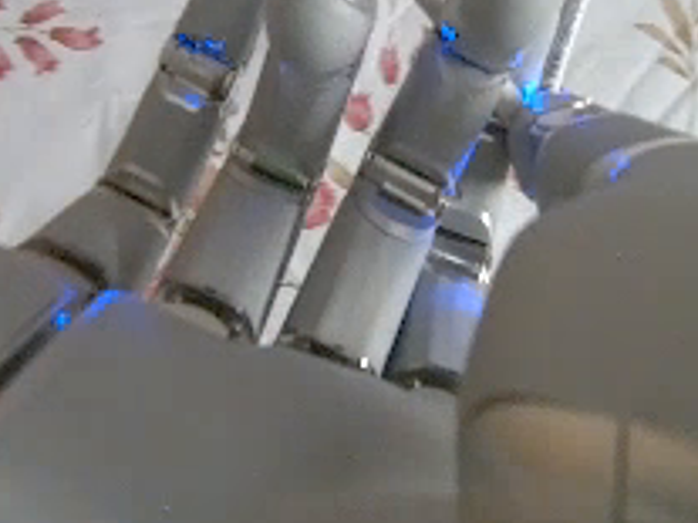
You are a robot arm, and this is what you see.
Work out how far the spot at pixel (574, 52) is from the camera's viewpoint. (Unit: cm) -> 37.7 cm, roughly.
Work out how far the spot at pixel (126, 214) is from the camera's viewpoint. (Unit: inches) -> Close to 4.7 in.
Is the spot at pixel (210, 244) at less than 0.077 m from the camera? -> no
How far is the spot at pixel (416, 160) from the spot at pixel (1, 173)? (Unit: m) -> Looks like 0.280 m.
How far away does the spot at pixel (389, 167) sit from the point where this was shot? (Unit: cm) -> The spot at pixel (389, 167) sits about 12.2 cm away.
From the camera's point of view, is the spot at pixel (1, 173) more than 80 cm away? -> no
